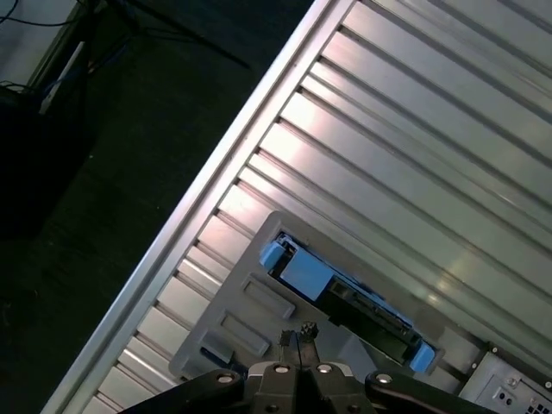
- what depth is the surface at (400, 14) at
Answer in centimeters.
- Approx. 36 cm
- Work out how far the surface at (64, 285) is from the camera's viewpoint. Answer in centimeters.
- Approx. 120 cm
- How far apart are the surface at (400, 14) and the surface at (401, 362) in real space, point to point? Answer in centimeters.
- Approx. 35 cm
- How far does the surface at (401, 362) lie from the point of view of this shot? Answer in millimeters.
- Approx. 205 mm
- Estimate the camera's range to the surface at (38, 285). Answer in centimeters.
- Approx. 120 cm
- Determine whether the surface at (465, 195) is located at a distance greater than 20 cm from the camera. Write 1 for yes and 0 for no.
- 1
